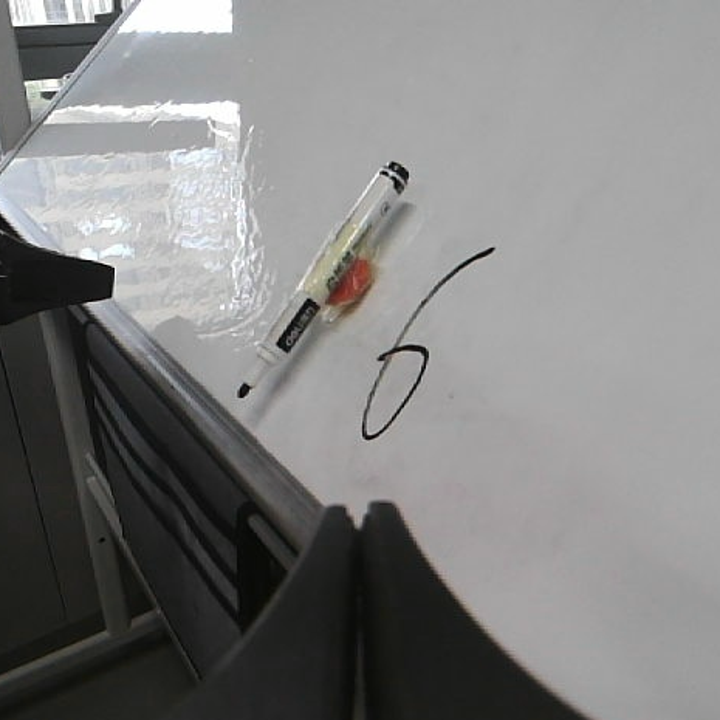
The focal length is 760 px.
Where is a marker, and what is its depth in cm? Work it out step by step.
Position in the image: (373, 205)
Opposite edges: (239, 397), (400, 165)
Size in pixels = √((400 − 239)² + (397 − 165)²) = 282 px
True size ≈ 14.4 cm
Distance = focal length × true size ÷ size in pixels = 760 × 14.4 ÷ 282 = 38.8 cm
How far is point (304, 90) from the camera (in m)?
0.54
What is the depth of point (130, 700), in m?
1.30
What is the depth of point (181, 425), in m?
0.43
